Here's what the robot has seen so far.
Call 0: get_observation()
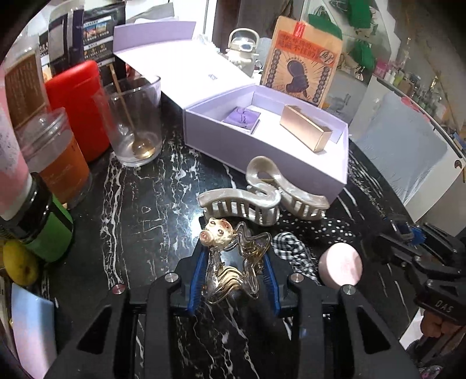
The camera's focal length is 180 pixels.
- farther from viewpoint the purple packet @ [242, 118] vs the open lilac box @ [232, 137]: the purple packet
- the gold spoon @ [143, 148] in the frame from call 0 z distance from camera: 20.4 centimetres
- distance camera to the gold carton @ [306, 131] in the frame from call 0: 28.4 centimetres
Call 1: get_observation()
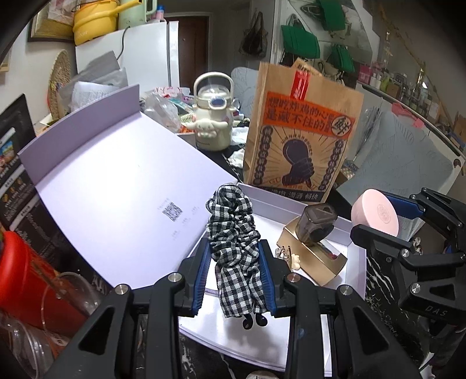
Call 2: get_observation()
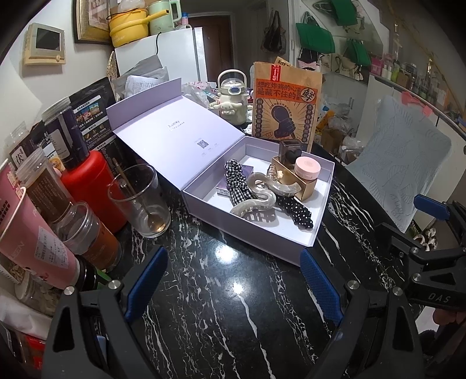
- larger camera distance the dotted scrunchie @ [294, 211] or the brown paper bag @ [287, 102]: the brown paper bag
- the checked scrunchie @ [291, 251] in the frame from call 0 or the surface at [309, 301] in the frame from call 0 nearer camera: the surface at [309, 301] in the frame from call 0
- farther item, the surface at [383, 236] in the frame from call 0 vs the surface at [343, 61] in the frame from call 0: the surface at [343, 61] in the frame from call 0
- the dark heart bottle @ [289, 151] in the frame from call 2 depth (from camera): 31.8 centimetres
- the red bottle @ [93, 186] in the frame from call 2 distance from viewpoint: 22.9 centimetres
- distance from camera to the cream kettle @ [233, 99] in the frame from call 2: 50.5 centimetres
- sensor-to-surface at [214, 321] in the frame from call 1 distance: 18.1 centimetres
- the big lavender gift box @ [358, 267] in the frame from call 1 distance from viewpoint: 19.4 centimetres
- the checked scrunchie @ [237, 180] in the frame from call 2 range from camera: 32.7 centimetres
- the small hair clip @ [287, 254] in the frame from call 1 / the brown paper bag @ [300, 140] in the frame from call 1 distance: 15.4 centimetres
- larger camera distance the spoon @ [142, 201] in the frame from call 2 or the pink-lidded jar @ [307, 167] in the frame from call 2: the pink-lidded jar
